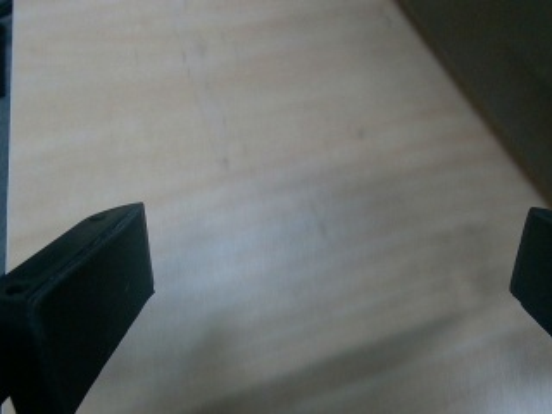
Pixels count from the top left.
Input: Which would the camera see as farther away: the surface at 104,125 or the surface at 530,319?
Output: The surface at 104,125
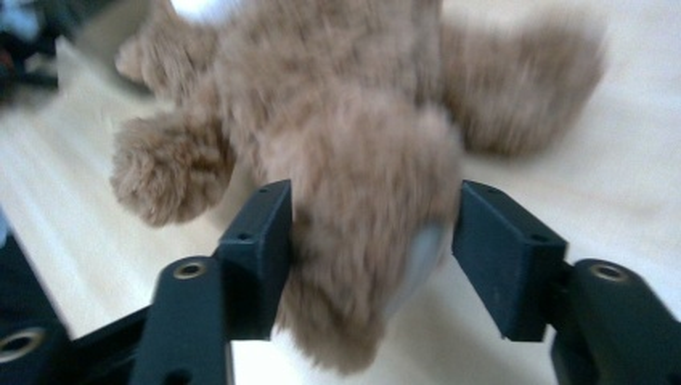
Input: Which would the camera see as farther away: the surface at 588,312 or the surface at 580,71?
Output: The surface at 580,71
